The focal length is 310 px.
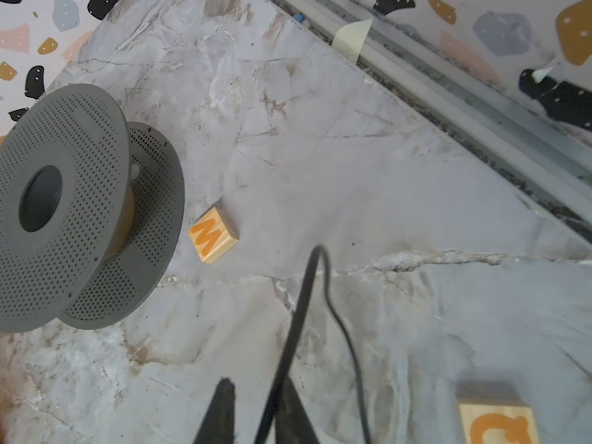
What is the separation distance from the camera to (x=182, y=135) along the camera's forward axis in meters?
0.29

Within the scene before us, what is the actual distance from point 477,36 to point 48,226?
1.140 feet

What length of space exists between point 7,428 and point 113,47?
1.315ft

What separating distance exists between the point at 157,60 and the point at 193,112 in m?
0.09

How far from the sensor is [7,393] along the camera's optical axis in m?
0.28

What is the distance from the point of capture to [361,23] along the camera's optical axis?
0.879ft

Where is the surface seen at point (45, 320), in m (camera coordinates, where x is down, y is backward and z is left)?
(0.064, -0.198, 0.174)

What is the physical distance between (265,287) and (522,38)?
22.8 centimetres

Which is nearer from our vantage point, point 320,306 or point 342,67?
point 320,306

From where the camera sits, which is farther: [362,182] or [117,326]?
[117,326]

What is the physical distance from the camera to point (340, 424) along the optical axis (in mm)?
195

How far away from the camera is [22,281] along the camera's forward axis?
0.703 feet

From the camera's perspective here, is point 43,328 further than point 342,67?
Yes

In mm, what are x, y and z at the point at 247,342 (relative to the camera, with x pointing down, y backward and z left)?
(80, -223, 36)

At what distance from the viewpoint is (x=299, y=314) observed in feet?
0.71

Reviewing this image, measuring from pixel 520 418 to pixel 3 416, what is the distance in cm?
41.5

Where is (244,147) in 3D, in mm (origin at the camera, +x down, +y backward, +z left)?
(-60, -261, 45)

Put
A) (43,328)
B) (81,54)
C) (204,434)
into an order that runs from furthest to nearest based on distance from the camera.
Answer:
(81,54)
(43,328)
(204,434)

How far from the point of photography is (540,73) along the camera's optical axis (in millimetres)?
224

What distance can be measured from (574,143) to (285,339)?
0.21 m

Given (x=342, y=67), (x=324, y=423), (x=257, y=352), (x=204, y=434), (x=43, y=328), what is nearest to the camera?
(x=204, y=434)

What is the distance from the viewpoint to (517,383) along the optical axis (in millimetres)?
177

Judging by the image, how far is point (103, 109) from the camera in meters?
0.23
